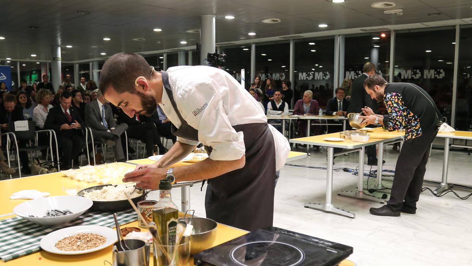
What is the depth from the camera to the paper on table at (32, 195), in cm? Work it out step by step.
Edge pixels: (11, 195), (50, 194)
Actual size parallel to the image plane ≈ 16.0 cm
Apparent size = √((50 - 11)² + (195 - 194)²) = 39 px
Focal length ≈ 390 px
Distance = focal length · actual size / apparent size = 390 · 16.0 / 39 = 160.0 cm
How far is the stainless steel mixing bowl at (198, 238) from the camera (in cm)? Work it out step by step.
Edge pixels: (194, 216), (194, 254)
Actual size parallel to the image plane ≈ 9.9 cm
Apparent size = 254 - 216 = 38 px
Distance = focal length · actual size / apparent size = 390 · 9.9 / 38 = 101.6 cm
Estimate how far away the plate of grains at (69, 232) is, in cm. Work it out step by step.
Edge pixels: (39, 244), (117, 235)
Actual size parallel to the image plane ≈ 22.8 cm
Apparent size = √((117 - 39)² + (244 - 235)²) = 79 px
Distance = focal length · actual size / apparent size = 390 · 22.8 / 79 = 112.6 cm
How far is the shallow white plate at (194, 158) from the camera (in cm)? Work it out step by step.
Edge pixels: (180, 160), (208, 156)
Actual size parallel to the image plane ≈ 18.6 cm
Apparent size = √((208 - 180)² + (160 - 156)²) = 28 px
Distance = focal length · actual size / apparent size = 390 · 18.6 / 28 = 259.1 cm
